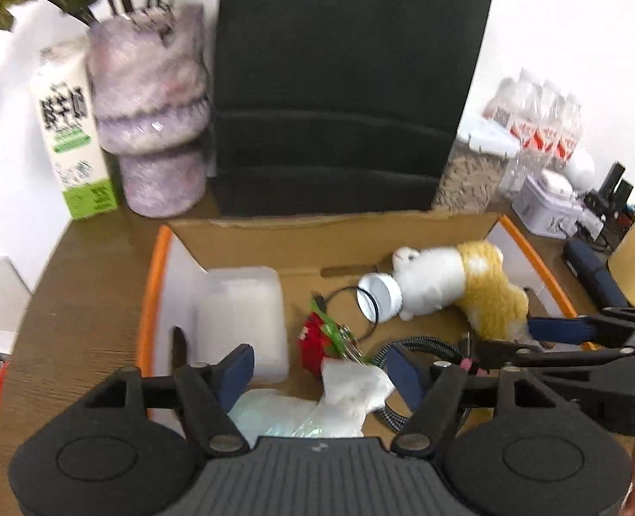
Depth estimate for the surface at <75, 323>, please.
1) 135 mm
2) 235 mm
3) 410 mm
2)
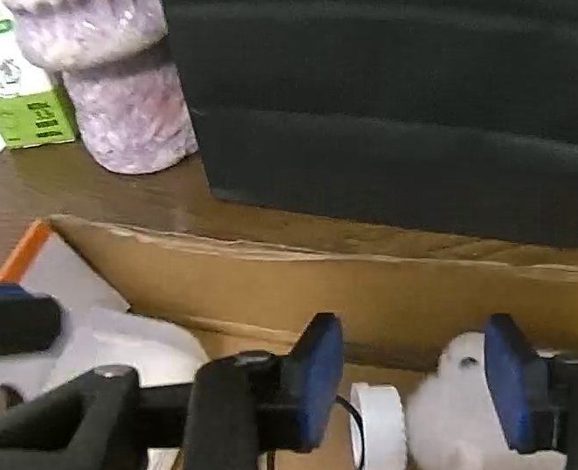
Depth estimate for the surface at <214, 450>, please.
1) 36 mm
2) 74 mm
2)
